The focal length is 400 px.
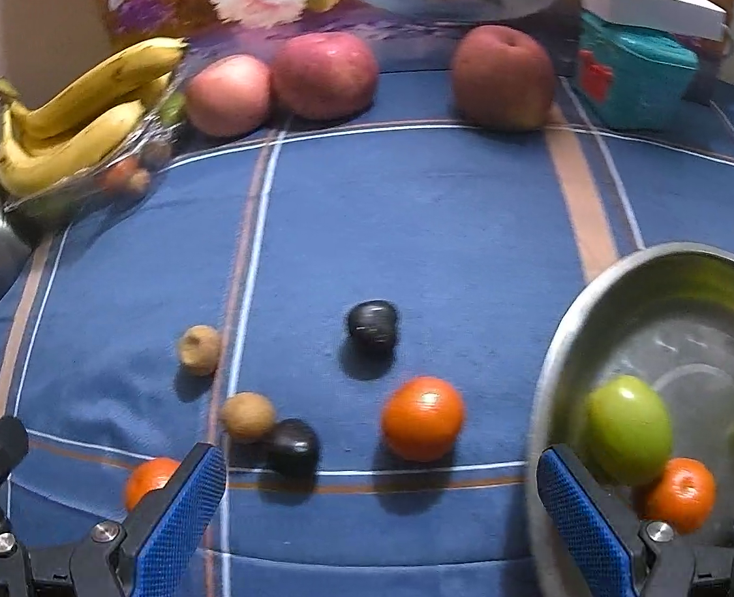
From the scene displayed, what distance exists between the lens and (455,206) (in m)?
0.23

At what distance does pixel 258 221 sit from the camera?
0.815ft

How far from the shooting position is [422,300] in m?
0.21

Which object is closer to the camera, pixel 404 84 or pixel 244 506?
pixel 244 506

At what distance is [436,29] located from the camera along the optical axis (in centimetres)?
27.9

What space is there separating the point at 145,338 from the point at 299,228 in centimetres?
11.8

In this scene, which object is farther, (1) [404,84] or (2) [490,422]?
(1) [404,84]

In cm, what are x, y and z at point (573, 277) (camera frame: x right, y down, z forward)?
(11.5, -1.4, 20.3)

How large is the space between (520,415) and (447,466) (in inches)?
1.70

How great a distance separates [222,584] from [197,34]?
0.41 meters

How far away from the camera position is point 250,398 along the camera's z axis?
17.5 centimetres

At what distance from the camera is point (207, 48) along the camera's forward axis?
11.36 inches

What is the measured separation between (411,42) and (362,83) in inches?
3.23

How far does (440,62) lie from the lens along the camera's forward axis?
0.30 metres

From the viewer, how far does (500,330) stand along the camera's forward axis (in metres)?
0.20

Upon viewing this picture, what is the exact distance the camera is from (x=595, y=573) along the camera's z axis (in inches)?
2.45

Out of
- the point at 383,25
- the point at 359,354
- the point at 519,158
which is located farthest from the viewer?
the point at 383,25

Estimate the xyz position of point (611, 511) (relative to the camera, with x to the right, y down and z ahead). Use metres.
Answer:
(0.056, 0.047, 0.069)

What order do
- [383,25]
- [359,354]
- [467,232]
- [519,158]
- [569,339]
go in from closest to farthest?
[569,339] → [359,354] → [467,232] → [519,158] → [383,25]

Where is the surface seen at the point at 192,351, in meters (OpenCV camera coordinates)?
(-0.090, 0.026, 0.192)

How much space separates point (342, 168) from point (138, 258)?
15.7 centimetres

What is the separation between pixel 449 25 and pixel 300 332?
27.7 centimetres
